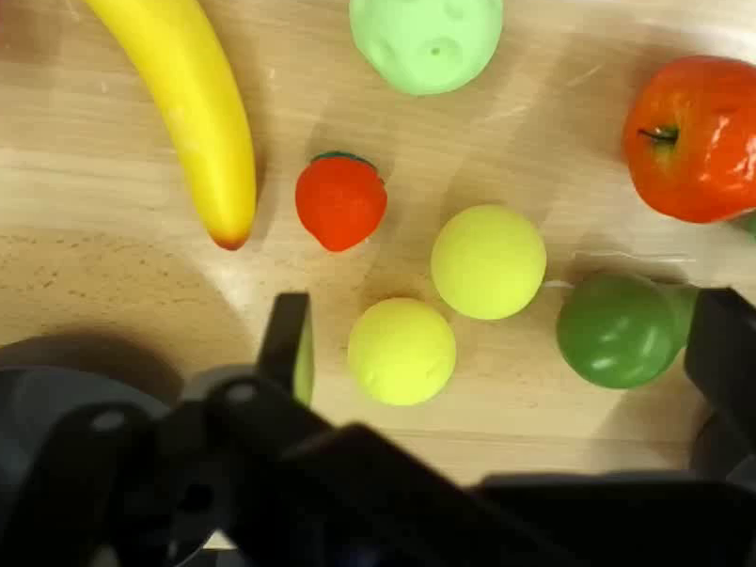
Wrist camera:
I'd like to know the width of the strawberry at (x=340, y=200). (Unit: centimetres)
It's about 4.5 cm across.

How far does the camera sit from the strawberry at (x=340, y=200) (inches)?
12.6 in or so.

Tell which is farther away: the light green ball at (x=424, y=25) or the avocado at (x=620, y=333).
The avocado.

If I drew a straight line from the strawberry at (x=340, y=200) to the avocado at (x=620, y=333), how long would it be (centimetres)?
Approximately 16.7 cm.

